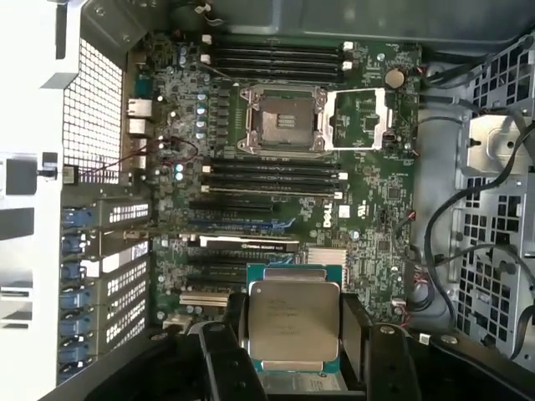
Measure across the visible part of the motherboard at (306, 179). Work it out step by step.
Real size: about 29.4 cm
Edges: (143, 178), (412, 181)
Apparent size = sqrt((412 - 143)^2 + (181 - 178)^2) = 269 px
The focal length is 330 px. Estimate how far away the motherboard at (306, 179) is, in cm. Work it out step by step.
Depth = focal length * real size / apparent size = 330 * 29.4 / 269 = 36.1 cm
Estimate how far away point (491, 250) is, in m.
0.32
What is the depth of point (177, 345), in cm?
10.4
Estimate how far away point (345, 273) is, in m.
0.36
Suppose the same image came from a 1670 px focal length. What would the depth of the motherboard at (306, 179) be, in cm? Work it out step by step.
Depth = focal length * real size / apparent size = 1670 * 29.4 / 269 = 182.5 cm
